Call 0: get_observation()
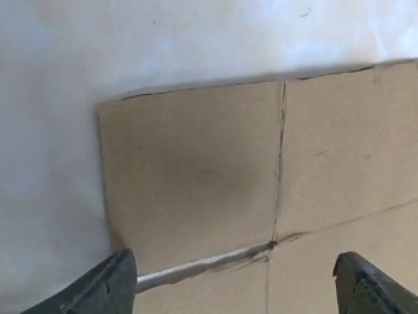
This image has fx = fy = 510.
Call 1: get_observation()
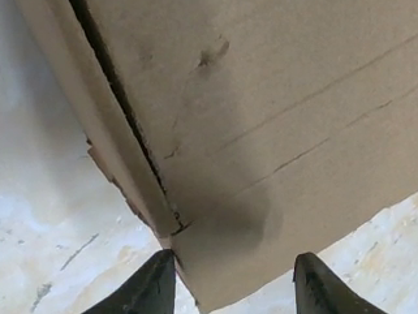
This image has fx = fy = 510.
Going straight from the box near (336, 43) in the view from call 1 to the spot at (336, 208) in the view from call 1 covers 0.058m.
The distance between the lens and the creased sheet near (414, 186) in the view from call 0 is 0.211m.
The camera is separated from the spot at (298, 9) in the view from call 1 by 0.117m.
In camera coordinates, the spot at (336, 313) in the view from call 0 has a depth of 0.208m.
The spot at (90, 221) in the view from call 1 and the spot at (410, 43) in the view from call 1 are 0.124m apart.
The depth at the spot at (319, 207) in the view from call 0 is 0.187m.
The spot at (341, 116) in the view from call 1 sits 0.142m from the camera.
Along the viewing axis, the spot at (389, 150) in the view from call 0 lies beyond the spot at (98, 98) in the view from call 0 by 0.060m.
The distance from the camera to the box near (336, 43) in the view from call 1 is 0.128m.
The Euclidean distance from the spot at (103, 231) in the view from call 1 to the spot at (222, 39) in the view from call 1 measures 0.108m.
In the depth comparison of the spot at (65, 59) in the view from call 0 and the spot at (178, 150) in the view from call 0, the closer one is the spot at (65, 59) in the view from call 0.
